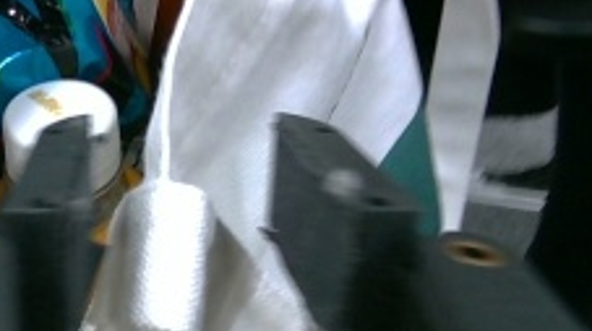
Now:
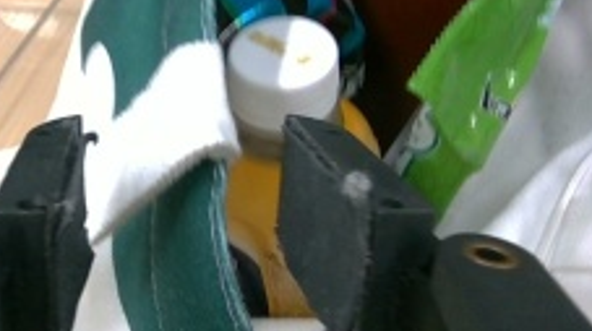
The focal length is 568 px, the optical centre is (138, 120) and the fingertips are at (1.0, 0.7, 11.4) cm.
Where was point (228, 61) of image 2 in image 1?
[3, 115]
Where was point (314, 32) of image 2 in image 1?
[89, 94]
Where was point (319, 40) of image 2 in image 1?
[93, 101]
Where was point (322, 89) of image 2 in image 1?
[99, 155]
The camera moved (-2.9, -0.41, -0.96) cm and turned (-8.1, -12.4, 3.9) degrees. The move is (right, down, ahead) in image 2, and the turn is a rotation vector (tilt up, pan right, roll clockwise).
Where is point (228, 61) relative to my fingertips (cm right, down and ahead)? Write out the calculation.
Match in image 1: (3, 115)
Lens distortion: small
Without the rotation = (3, 115) rotated by (8.1, 12.4, -3.9) degrees = (125, 40)
Parallax in x = 125 - 228 = -103 px
Pixels from centre = 125 - 138 = -13 px
Depth = (focal length * move right - pixels from centre * move ahead) / parallax = (568 * (-2.9) - (-13) * (-0.96)) / (-103) = (-1647.2 - 12.48) / (-103) = -1659.68 / (-103) = 16.1 cm
Right of the camera = (x - centre x) * depth / focal length = (228 - 138) * 16.1 / 568 = 2.6 cm
Down from the camera = (y - centre y) * depth / focal length = (61 - 120) * 16.1 / 568 = -1.7 cm
Offset = (right, down, depth) - fingertips = (2.6, -1.7, 16.1) - (1.0, 0.7, 11.4) = (1.6, -2.4, 4.7) cm
Between the fingers? no
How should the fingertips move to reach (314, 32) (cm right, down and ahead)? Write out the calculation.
Match in image 1: (89, 94)
Lens distortion: small
Without the rotation = (89, 94) rotated by (8.1, 12.4, -3.9) degrees = (208, 11)
Parallax in x = 208 - 314 = -106 px
Pixels from centre = 208 - 138 = 70 px
Depth = (focal length * move right - pixels from centre * move ahead) / parallax = (568 * (-2.9) - 70 * (-0.96)) / (-106) = (-1647.2 - (-67.2)) / (-106) = -1580 / (-106) = 14.9 cm
Right of the camera = (x - centre x) * depth / focal length = (314 - 138) * 14.9 / 568 = 4.6 cm
Down from the camera = (y - centre y) * depth / focal length = (32 - 120) * 14.9 / 568 = -2.3 cm
Offset = (right, down, depth) - fingertips = (4.6, -2.3, 14.9) - (1.0, 0.7, 11.4) = (3.6, -3.0, 3.5) cm
Between the fingers? no
